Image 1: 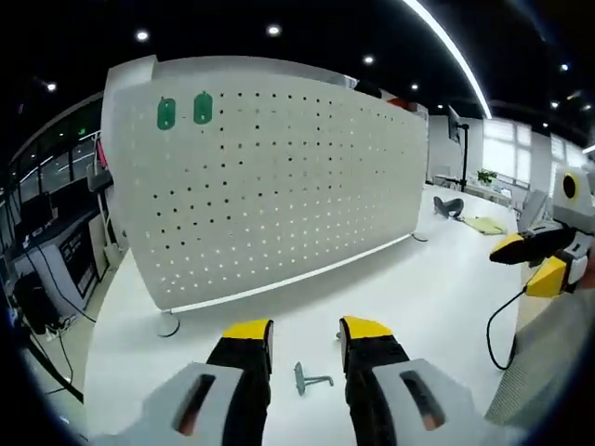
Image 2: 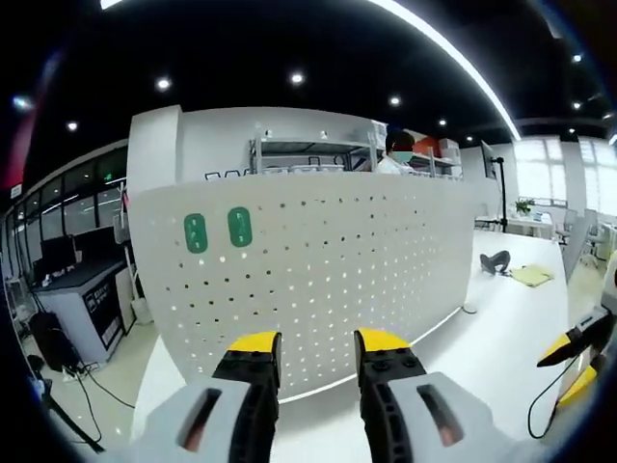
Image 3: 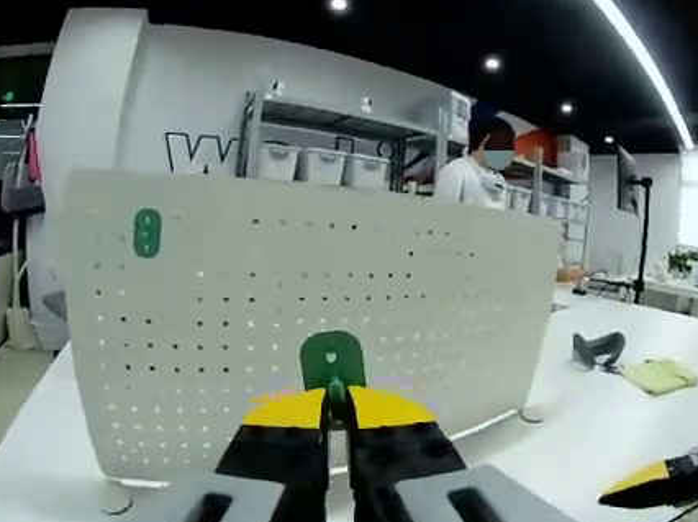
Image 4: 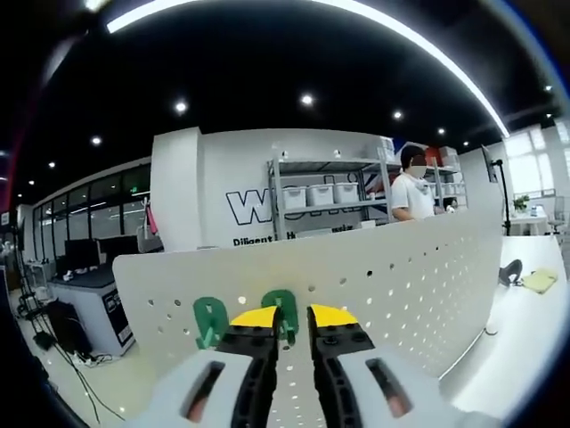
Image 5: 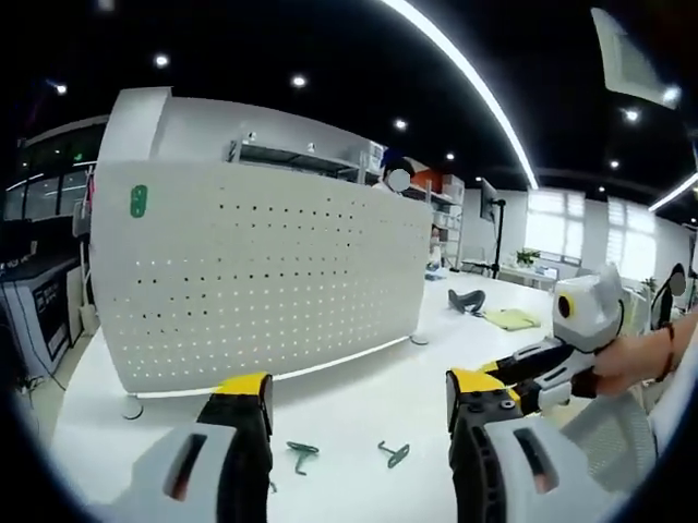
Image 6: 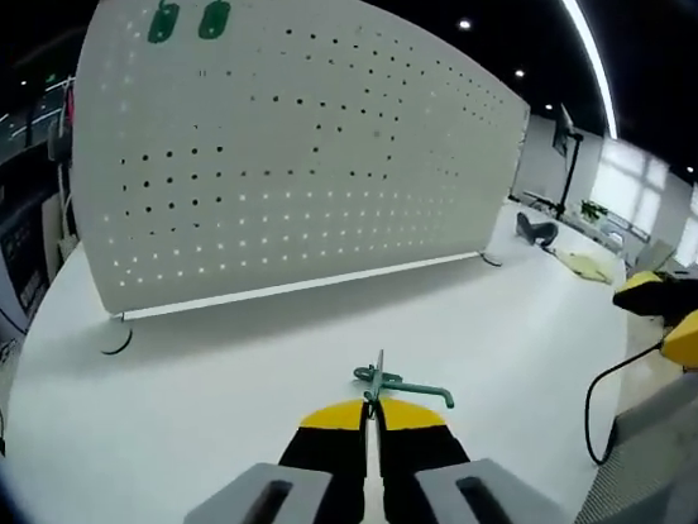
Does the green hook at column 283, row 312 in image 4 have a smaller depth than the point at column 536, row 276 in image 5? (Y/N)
Y
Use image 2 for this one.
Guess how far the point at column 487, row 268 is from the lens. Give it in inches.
25.2 in
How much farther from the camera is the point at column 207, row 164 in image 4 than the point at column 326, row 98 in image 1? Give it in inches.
84.8 in
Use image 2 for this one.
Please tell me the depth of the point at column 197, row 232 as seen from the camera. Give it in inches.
7.9 in
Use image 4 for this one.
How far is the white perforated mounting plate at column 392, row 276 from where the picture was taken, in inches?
5.9 in
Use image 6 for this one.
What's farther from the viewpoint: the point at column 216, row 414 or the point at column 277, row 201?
the point at column 277, row 201
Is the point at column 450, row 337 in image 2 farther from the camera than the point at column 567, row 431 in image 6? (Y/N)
Y
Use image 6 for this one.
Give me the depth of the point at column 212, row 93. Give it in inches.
7.5 in
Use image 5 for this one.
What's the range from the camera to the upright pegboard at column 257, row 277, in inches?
13.1 in
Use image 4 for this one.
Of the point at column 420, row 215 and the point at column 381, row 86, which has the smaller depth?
the point at column 420, row 215
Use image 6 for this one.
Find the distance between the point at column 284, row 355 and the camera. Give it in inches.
9.9 in
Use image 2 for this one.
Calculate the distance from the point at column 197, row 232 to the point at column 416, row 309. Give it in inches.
16.4 in
